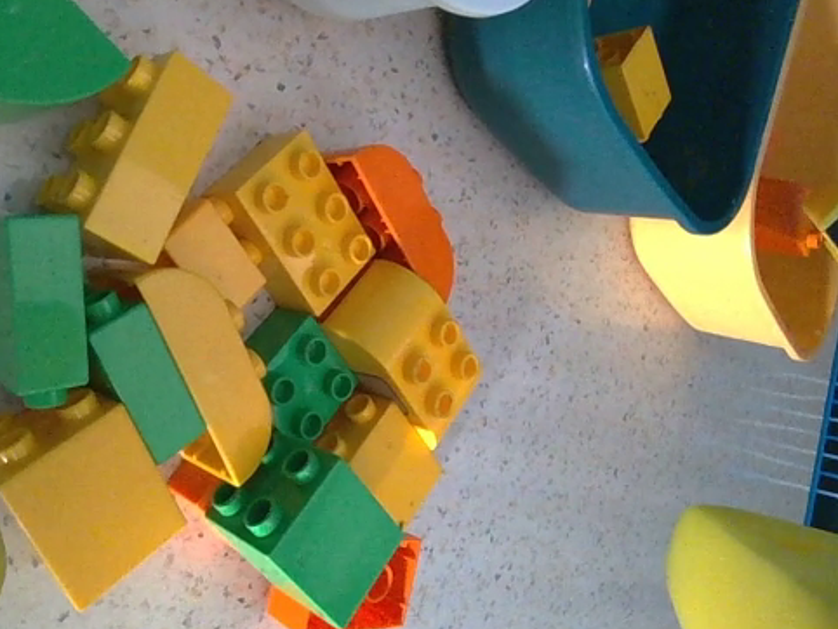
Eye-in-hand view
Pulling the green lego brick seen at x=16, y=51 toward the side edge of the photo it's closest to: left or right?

left

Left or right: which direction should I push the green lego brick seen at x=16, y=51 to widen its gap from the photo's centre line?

left

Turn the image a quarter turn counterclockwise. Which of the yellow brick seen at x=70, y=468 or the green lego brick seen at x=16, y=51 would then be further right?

the yellow brick

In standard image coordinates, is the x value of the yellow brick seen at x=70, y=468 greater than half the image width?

no

